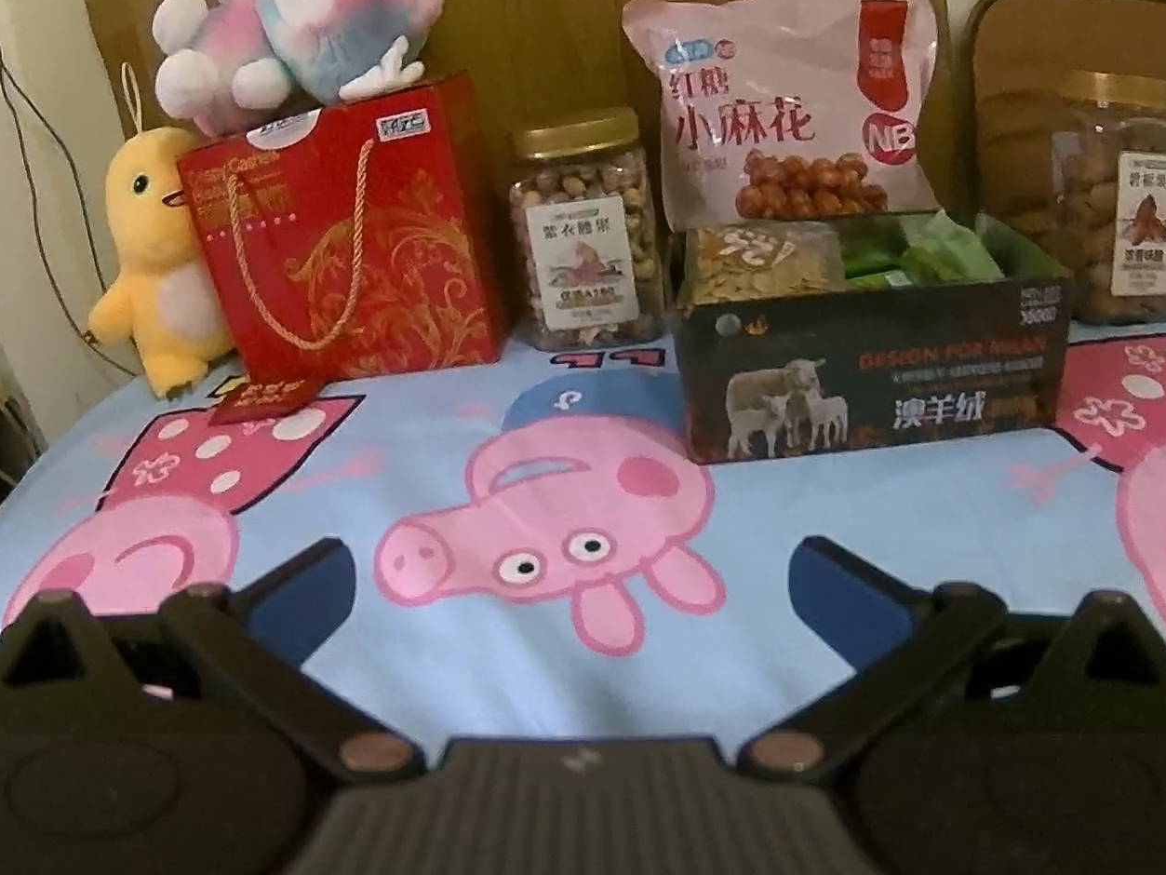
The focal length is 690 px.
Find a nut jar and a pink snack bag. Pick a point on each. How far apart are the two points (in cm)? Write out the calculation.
Nut jar: pixel (582, 190), depth ≈ 42.9 cm
Pink snack bag: pixel (809, 73), depth ≈ 42.5 cm
Difference across the image ≈ 18.1 cm
Depth difference = 42.9 − 42.5 = 0.4 cm
Distance = √(difference across the image² + depth difference²) = √(18.1² + 0.4²) = 18.1 cm
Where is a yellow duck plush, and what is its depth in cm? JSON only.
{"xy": [157, 303], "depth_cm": 47.7}
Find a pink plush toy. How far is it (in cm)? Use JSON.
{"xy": [220, 76], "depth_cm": 39.2}
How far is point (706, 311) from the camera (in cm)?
29.4
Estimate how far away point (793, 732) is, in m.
0.061
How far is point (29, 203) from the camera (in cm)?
55.1
